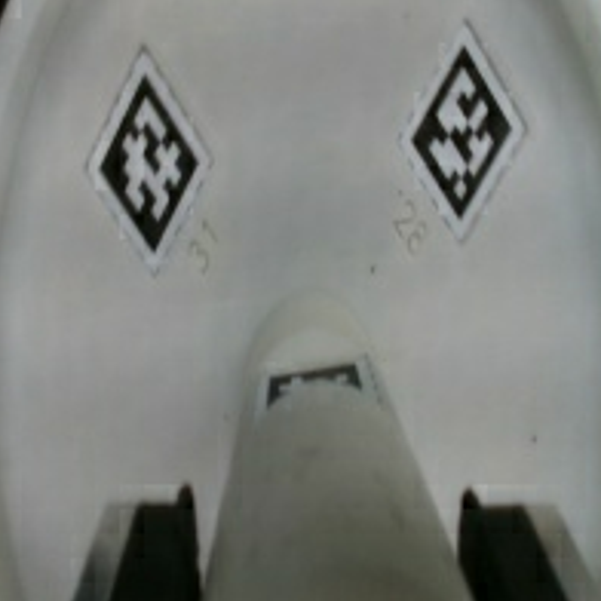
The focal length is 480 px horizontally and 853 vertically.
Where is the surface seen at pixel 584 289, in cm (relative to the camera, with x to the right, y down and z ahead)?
(8.3, -0.2, 14.3)

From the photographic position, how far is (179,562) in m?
0.074

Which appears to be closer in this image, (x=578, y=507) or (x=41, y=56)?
(x=41, y=56)

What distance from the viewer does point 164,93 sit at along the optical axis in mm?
137

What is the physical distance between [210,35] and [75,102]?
0.040 meters

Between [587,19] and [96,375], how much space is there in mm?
147

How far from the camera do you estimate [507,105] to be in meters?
0.137

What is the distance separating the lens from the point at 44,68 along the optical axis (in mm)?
133

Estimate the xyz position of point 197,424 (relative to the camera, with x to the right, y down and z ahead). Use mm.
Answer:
(-31, 21, 148)

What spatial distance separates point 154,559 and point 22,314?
9.4 cm

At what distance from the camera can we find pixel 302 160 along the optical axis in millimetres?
139

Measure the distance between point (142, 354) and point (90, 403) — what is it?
1.8cm

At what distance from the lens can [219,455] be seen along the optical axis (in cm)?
14.9

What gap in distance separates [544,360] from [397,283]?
0.150 feet

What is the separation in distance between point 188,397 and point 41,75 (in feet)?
0.214

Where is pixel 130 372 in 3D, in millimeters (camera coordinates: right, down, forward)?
(-51, 12, 146)

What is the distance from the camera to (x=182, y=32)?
13.5cm

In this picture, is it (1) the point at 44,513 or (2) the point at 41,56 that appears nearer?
(2) the point at 41,56

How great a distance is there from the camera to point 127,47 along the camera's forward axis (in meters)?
0.135

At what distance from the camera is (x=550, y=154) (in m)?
0.138
